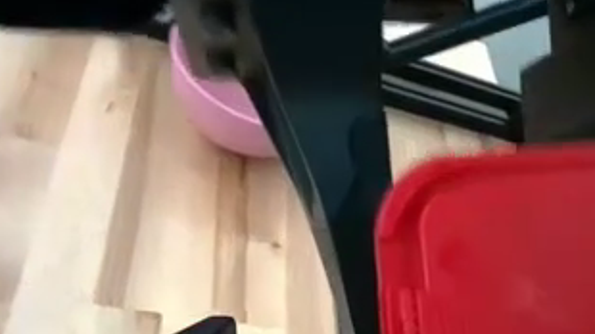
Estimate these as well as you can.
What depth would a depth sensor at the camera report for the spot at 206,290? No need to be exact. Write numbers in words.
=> four hundred fifty-two millimetres
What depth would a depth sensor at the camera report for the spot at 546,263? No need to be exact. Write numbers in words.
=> seventy-three millimetres
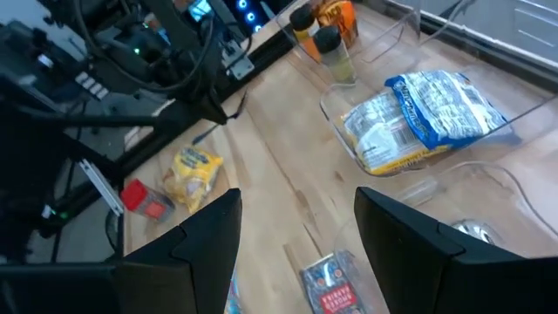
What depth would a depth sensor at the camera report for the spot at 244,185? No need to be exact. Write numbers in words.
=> five hundred eighteen millimetres
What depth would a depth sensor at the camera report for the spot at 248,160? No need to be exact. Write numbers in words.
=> five hundred forty-seven millimetres
